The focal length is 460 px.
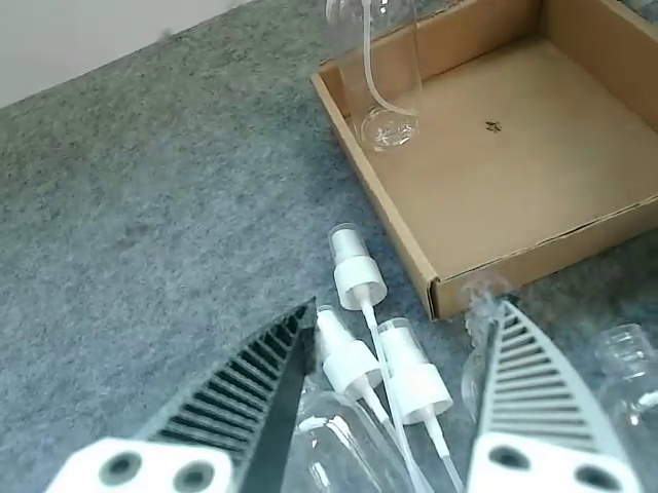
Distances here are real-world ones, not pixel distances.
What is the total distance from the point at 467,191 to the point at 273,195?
11.2 cm

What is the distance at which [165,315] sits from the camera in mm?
255

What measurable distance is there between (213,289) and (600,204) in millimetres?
202

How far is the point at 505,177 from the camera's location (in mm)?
246

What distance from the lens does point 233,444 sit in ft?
0.275

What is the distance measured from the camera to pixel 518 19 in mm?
280

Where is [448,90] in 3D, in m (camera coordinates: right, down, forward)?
(0.074, -0.095, 0.285)

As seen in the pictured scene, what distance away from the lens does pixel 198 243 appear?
10.82 inches

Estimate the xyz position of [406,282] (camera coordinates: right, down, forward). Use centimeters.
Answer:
(3.9, 1.9, 23.0)

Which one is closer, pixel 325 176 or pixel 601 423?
pixel 601 423

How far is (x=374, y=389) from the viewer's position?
0.203 m

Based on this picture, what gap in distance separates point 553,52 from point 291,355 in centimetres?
26.3

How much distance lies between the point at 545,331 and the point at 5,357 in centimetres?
28.9

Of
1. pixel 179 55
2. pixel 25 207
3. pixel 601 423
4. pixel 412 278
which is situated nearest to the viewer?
pixel 601 423

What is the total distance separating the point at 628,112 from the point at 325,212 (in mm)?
169

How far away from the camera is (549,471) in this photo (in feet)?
0.228

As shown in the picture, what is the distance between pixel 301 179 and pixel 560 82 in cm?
15.9

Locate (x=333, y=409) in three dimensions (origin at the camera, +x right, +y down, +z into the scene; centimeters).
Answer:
(0.2, 7.2, 20.5)

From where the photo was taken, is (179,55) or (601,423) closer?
(601,423)

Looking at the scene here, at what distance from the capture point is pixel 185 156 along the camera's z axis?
0.316 meters

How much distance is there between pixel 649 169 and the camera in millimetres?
227

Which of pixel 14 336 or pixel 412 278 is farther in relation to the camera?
pixel 14 336

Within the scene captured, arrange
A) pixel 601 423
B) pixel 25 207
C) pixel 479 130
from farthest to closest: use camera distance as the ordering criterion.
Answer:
pixel 25 207
pixel 479 130
pixel 601 423
